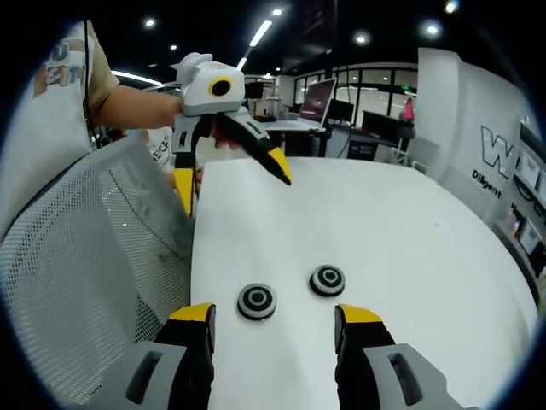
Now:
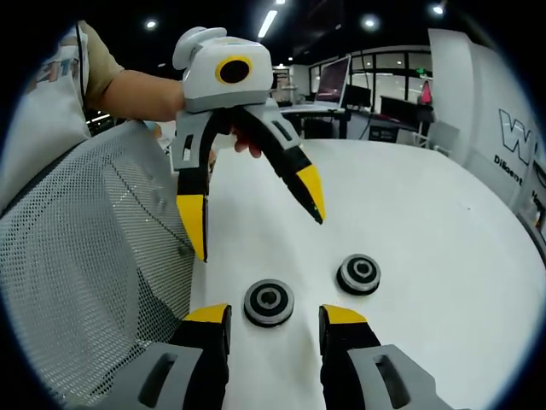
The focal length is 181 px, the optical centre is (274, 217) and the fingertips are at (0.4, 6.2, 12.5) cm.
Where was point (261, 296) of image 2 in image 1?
[252, 296]
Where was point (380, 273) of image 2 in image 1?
[344, 280]
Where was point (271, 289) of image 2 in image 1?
[259, 291]
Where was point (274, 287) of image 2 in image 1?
[261, 289]
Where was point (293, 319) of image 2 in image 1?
[276, 314]
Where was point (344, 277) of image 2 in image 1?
[315, 282]
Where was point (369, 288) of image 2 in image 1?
[336, 291]
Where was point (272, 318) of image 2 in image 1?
[260, 312]
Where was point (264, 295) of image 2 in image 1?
[254, 295]
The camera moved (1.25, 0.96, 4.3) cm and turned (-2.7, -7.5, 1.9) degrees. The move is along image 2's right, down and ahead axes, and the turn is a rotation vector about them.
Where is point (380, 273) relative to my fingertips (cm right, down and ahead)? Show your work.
Match in image 1: (344, 280)
Lens distortion: too large to triangulate
Depth ≈ 14.8 cm
Right of the camera ≈ 10.2 cm
Down from the camera ≈ 5.5 cm
Offset = (right, down, depth) − fingertips = (10.2, 5.5, 14.8) − (0.4, 6.2, 12.5) = (9.8, -0.7, 2.3) cm
Would closing now pinch that exact spot? no
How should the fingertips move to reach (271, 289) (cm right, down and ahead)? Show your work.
Match in image 1: (259, 291)
Lens distortion: too large to triangulate
Depth ≈ 14.3 cm
Right of the camera ≈ -0.3 cm
Down from the camera ≈ 6.1 cm
Offset = (right, down, depth) − fingertips = (-0.3, 6.1, 14.3) − (0.4, 6.2, 12.5) = (-0.7, -0.1, 1.8) cm
Would closing now pinch that exact spot? no
